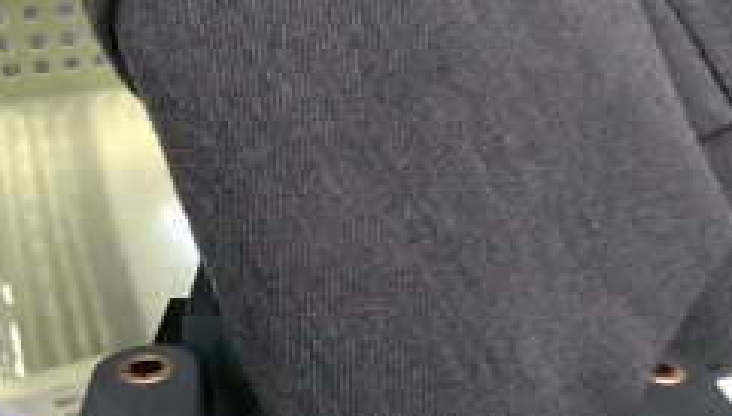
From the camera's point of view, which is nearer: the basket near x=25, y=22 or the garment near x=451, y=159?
garment
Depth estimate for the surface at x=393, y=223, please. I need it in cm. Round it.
7
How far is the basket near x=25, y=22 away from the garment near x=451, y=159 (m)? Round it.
0.30
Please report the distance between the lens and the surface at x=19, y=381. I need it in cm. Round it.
17
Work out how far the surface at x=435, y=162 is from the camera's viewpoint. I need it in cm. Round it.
7
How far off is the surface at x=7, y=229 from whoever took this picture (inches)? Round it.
11
